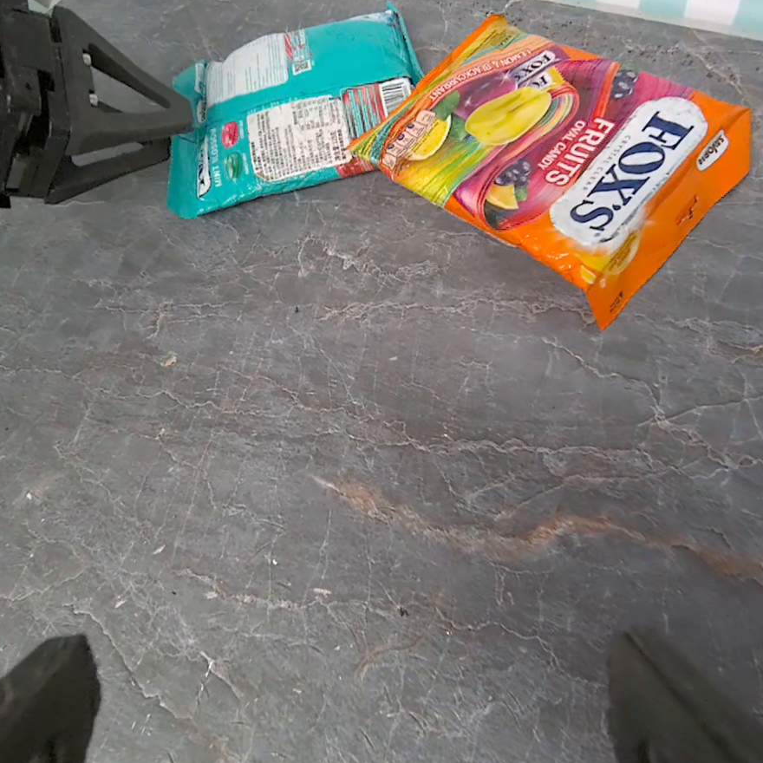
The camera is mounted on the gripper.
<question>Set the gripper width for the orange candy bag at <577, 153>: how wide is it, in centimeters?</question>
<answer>Somewhere near 16.8cm.</answer>
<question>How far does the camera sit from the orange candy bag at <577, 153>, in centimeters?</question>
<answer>Roughly 29.9cm from the viewpoint.</answer>
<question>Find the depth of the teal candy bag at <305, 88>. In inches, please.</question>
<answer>14.3in, roughly.</answer>
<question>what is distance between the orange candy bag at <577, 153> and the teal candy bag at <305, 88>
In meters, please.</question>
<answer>0.169m</answer>
